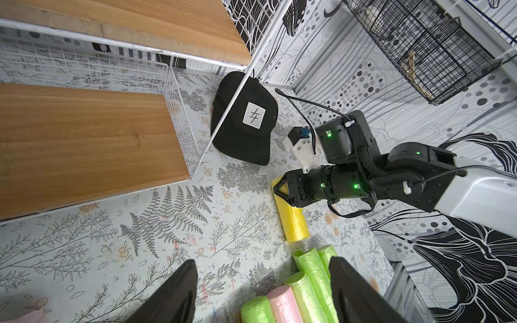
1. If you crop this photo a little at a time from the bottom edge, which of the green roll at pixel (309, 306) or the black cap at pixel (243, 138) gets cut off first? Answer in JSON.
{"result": "the green roll"}
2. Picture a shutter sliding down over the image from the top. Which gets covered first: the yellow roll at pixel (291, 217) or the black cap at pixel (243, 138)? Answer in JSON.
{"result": "the black cap"}
